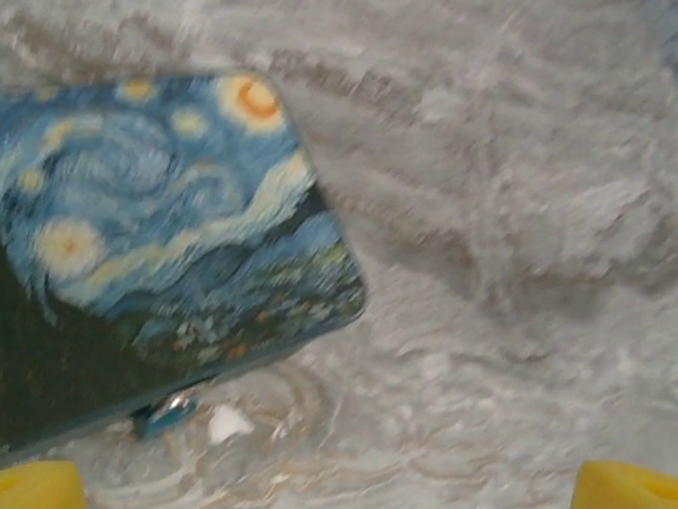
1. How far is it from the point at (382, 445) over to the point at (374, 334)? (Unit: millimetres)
~63 mm
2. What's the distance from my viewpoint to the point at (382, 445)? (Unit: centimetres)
~31.4 cm
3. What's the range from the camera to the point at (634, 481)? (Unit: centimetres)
~8.0 cm
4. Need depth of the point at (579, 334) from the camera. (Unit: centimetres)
~41.8 cm
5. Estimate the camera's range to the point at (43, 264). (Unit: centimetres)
~19.9 cm
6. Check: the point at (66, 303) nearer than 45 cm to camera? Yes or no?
Yes
